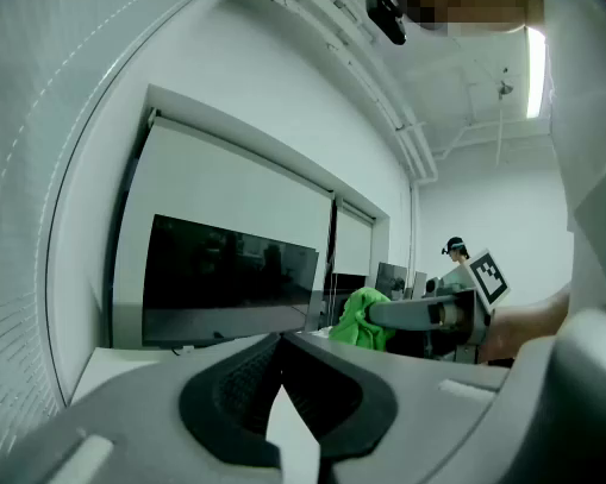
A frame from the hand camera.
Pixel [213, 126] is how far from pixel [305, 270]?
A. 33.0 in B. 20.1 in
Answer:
A. 33.0 in
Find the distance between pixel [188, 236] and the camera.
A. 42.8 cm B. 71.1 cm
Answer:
A. 42.8 cm
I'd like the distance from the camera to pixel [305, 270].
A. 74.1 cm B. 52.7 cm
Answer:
A. 74.1 cm
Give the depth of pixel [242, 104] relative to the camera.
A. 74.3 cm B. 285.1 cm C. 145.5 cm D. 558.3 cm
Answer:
A. 74.3 cm
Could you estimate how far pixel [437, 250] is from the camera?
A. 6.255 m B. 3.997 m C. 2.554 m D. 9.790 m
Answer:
C. 2.554 m
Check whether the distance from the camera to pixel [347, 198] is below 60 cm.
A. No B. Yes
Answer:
A. No
